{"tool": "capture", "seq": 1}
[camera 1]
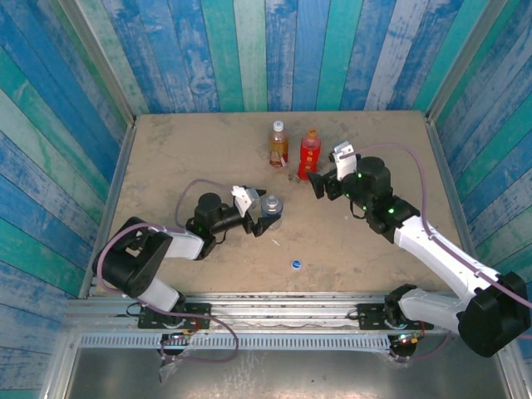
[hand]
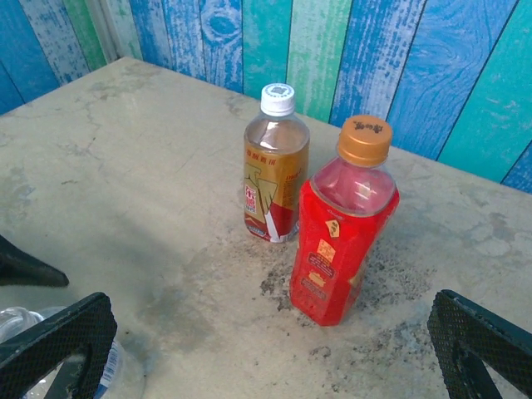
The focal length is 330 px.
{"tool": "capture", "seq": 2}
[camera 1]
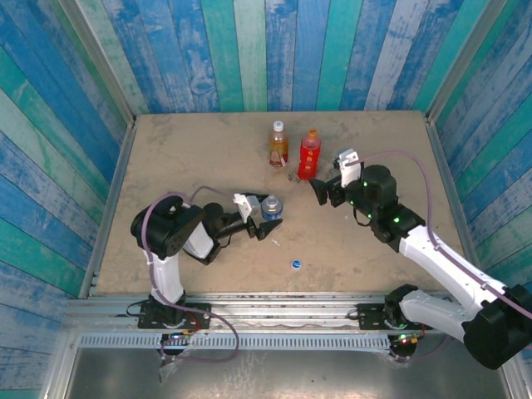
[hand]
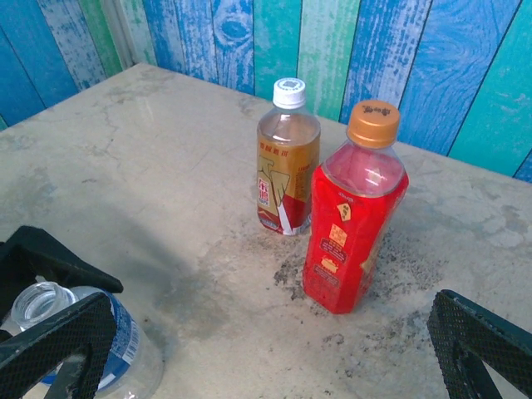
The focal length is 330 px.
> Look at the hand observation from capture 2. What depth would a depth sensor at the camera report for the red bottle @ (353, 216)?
Roughly 0.234 m.
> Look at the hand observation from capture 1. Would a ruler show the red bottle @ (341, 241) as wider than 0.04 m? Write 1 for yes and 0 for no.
1
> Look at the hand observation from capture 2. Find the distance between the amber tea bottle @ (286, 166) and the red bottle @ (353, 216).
Roughly 0.112 m.
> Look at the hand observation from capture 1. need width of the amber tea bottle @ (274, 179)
Roughly 0.064 m.
